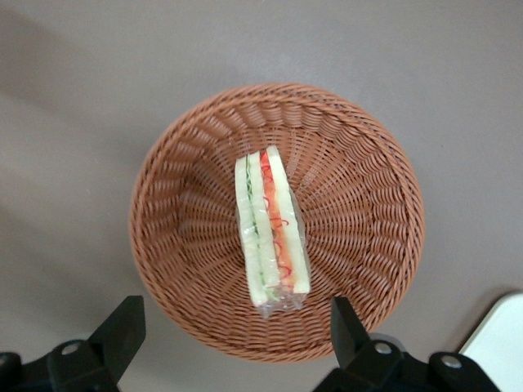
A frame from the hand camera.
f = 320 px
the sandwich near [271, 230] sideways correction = Right by 0.020 m
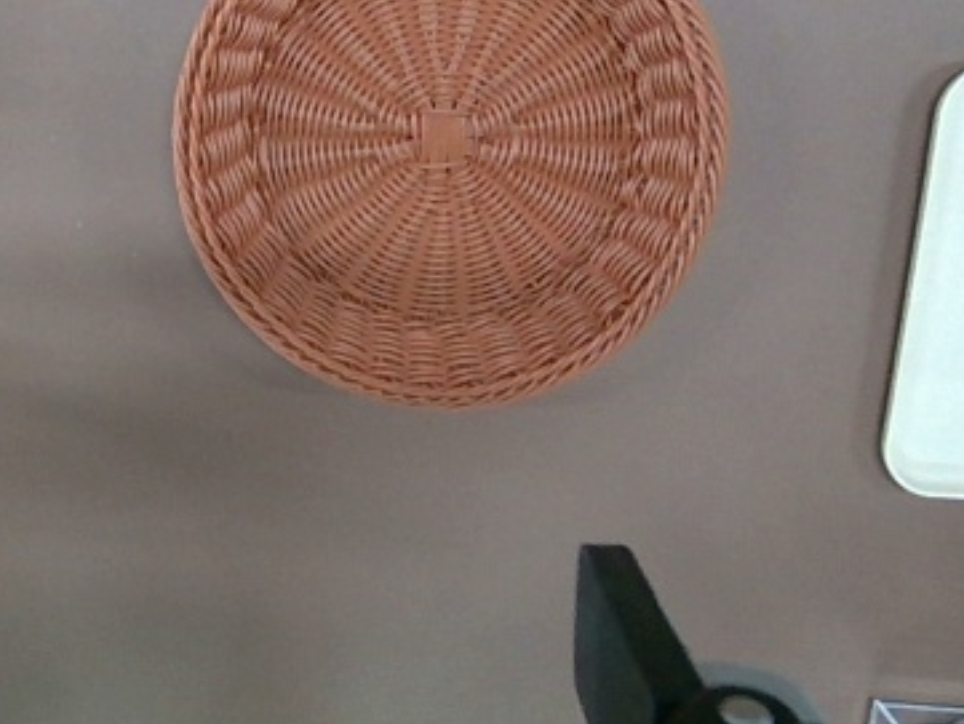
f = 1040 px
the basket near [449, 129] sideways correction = Right by 0.067 m
